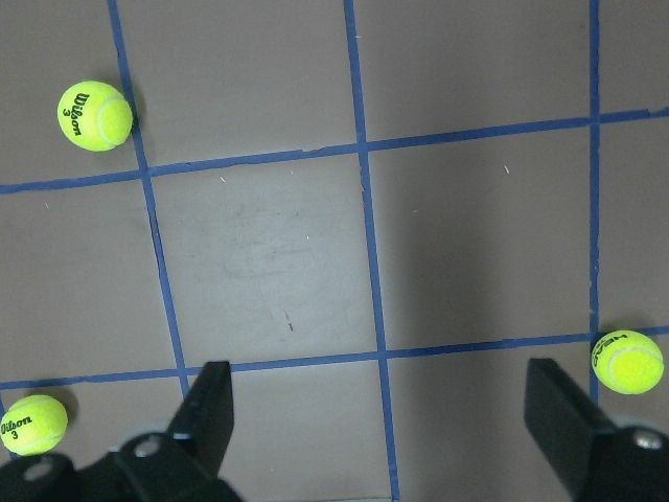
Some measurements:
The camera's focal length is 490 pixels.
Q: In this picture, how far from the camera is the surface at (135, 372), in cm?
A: 58.0 cm
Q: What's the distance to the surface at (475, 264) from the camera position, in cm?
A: 53.5 cm
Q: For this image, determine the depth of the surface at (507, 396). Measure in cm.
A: 56.7 cm
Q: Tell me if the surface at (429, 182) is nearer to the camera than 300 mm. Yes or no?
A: no
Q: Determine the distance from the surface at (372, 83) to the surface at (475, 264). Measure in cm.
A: 22.1 cm
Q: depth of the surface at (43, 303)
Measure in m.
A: 0.565 m
